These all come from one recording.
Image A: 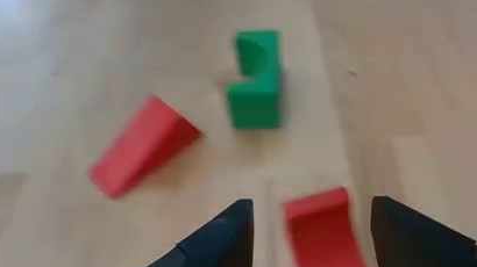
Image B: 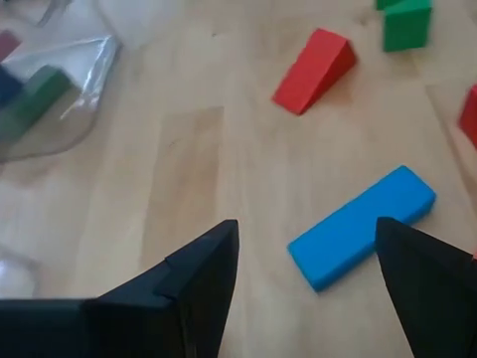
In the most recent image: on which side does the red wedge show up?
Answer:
Right.
